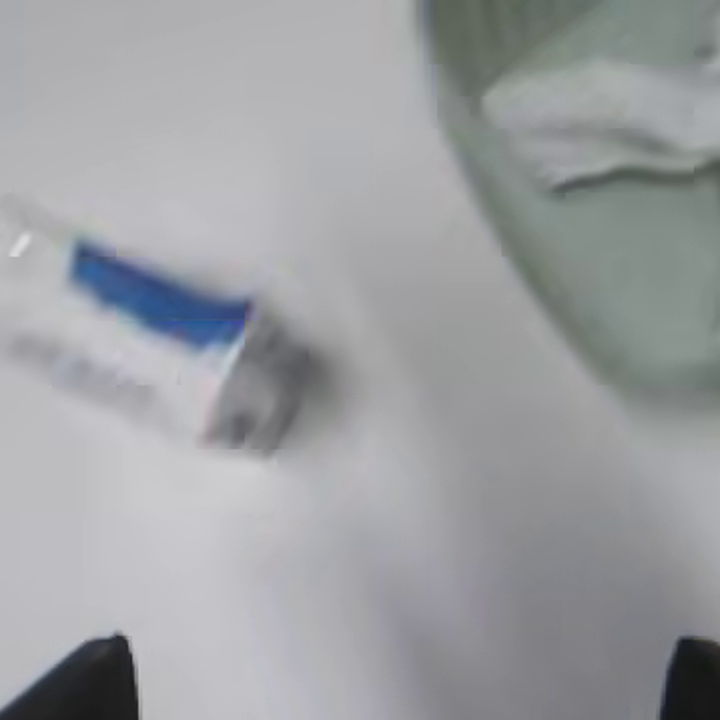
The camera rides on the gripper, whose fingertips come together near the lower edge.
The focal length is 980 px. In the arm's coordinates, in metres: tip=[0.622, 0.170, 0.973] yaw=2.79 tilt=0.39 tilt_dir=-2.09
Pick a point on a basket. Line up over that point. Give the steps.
Basket: at (534, 281)
Where the gripper would land: (337, 555)
Offset right in the image ≈ 0.068 m
Offset up in the image ≈ 0.094 m
Image right, in the arm's axes = (cos(yaw), sin(yaw)) = (cos(2.79), sin(2.79)) = (-0.939, 0.344)
Image up, in the arm's axes = (-sin(yaw), cos(yaw)) = (-0.344, -0.939)
Move = offset right × image right + offset up × image up = 0.068 × (-0.939, 0.344) + 0.094 × (-0.344, -0.939) = (-0.096, -0.065) m
Goal = tip + move = (0.622, 0.170) + (-0.096, -0.065) = (0.526, 0.105) m
Length of the move = √((-0.096)² + (-0.065)²) = 0.116 m
Lined up to begin with (within 0.02 m)? 0.116 ≥ 0.02, so no
